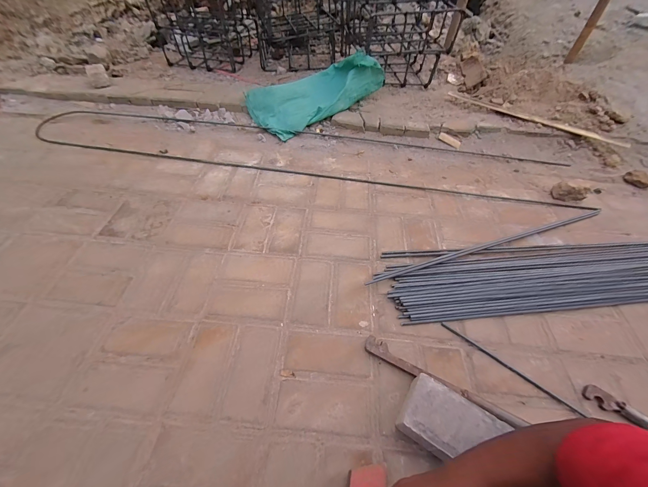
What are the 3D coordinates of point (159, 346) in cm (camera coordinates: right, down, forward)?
(-37.3, 23.3, 62.0)

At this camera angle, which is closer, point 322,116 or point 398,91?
point 322,116

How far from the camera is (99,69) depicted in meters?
1.33

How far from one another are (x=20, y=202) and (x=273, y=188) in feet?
2.55

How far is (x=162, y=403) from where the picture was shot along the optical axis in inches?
21.32

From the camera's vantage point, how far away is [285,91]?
1.24 metres

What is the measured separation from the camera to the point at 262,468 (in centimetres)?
48.8

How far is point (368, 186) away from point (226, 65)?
3.899ft

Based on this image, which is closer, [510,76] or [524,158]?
[524,158]

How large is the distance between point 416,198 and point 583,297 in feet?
1.73

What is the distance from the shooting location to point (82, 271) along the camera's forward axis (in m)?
0.73

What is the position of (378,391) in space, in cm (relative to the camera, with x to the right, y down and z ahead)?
(11.5, 31.1, 57.3)

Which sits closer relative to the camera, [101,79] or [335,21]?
[101,79]

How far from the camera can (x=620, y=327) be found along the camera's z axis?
676mm

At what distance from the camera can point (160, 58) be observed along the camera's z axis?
1.58 metres

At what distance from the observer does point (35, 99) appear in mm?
1308

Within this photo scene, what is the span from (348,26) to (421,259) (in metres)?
1.33

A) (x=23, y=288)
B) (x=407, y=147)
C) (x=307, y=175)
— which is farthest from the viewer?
(x=407, y=147)

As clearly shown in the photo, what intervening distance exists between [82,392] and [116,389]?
2.68 inches

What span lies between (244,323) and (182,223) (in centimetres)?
40.7

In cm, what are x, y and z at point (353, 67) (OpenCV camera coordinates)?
(12.9, -77.4, 120.2)

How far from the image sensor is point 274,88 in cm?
122.6

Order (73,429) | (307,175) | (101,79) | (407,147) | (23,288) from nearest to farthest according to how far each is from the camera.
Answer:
1. (73,429)
2. (23,288)
3. (307,175)
4. (407,147)
5. (101,79)
